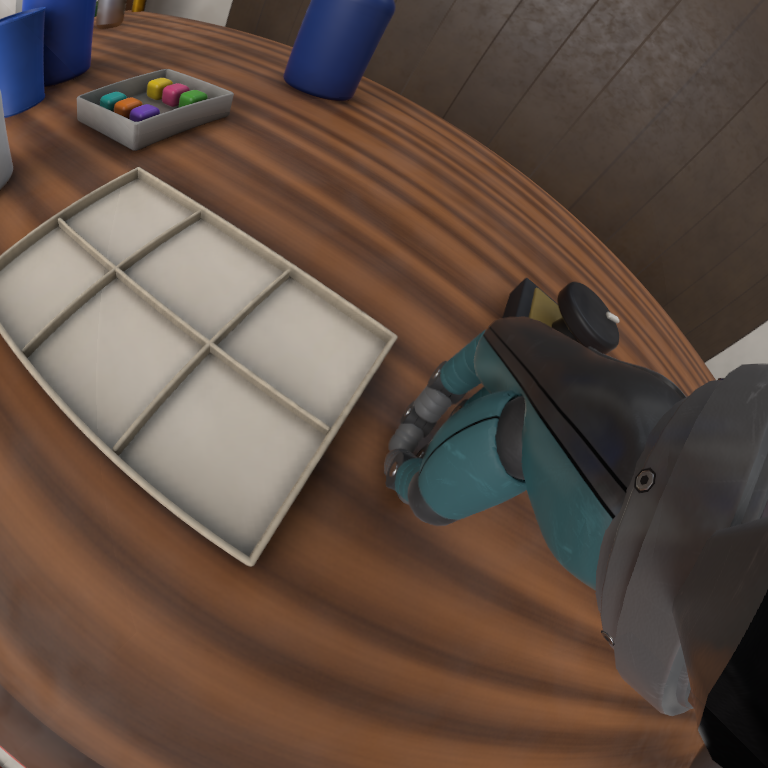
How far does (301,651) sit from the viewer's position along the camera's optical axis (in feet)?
0.416

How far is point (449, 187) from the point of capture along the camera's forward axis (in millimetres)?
371

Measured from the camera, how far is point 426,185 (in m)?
0.350

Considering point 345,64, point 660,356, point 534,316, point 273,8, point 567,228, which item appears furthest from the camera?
point 273,8

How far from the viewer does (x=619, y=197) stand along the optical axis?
3.790ft

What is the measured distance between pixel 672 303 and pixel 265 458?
1.888 meters

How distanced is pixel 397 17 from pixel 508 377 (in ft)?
5.636

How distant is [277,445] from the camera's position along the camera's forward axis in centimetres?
15.6

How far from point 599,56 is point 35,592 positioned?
1736mm

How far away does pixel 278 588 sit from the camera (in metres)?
0.137

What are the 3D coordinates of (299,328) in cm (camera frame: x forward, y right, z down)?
(18.8, -4.5, -2.9)

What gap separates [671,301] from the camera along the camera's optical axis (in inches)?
52.21

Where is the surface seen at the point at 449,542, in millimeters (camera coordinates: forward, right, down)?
(180, 35, 84)

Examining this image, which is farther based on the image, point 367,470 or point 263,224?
point 263,224

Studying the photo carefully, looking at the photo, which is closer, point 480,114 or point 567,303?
point 567,303

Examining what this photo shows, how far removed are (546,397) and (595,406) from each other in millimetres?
14

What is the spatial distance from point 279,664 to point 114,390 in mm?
140

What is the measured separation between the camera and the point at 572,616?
0.186 m

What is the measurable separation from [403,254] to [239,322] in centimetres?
15.0

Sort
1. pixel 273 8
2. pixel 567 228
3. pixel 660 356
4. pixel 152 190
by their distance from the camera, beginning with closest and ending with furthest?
pixel 152 190
pixel 660 356
pixel 567 228
pixel 273 8

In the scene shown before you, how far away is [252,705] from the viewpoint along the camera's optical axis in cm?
10.6

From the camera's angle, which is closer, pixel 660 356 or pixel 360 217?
pixel 360 217

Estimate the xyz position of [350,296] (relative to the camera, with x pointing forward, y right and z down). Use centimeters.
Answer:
(23.0, -2.1, -5.6)
